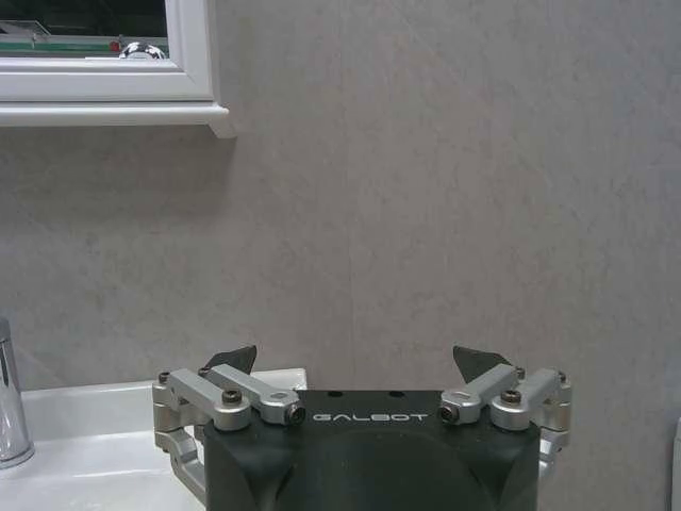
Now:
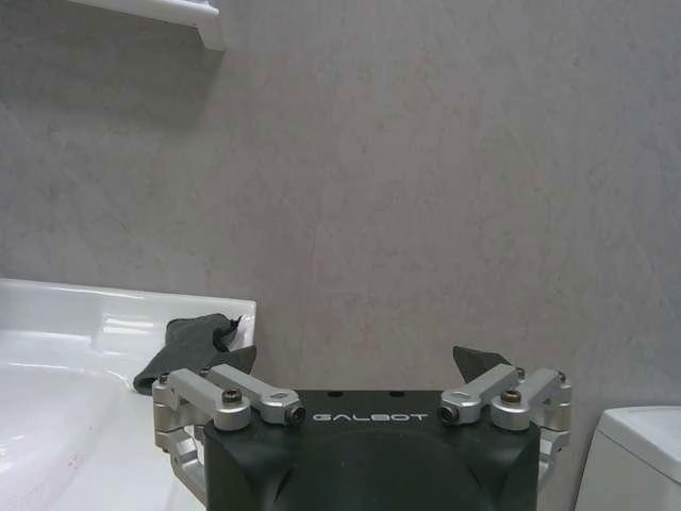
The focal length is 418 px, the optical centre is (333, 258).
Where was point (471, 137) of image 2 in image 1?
[486, 169]
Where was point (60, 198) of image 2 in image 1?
[106, 303]
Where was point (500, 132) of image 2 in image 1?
[513, 158]
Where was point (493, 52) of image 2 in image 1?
[491, 85]
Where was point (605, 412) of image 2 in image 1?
[679, 420]
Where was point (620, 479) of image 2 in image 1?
out of view
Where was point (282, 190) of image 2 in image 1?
[311, 255]
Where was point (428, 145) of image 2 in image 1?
[444, 185]
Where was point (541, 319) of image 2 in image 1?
[591, 334]
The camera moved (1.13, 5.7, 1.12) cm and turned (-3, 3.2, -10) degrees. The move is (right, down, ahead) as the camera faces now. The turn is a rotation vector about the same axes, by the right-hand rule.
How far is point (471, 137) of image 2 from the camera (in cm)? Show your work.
In image 1: (486, 169)
Lens distortion: small
Corrected for the turn = (486, 169) rotated by (3, -3.2, 10) degrees = (476, 174)
Disparity in y = 174 - 137 = 37 px
Pixels from centre = 174 - 258 = -84 px
Depth = (focal length * move down - pixels from centre * move ahead) / disparity = (418 * 5.7 - (-84) * 1.12) / 37 = (2382.6 - (-94.08)) / 37 = 2476.68 / 37 = 66.9 cm
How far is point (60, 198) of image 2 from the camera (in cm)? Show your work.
In image 1: (106, 303)
Lens distortion: small
Corrected for the turn = (106, 303) rotated by (3, -3.2, 10) degrees = (73, 239)
Disparity in y = 239 - 198 = 41 px
Pixels from centre = 239 - 258 = -19 px
Depth = (focal length * move down - pixels from centre * move ahead) / disparity = (418 * 5.7 - (-19) * 1.12) / 41 = (2382.6 - (-21.28)) / 41 = 2403.88 / 41 = 58.6 cm
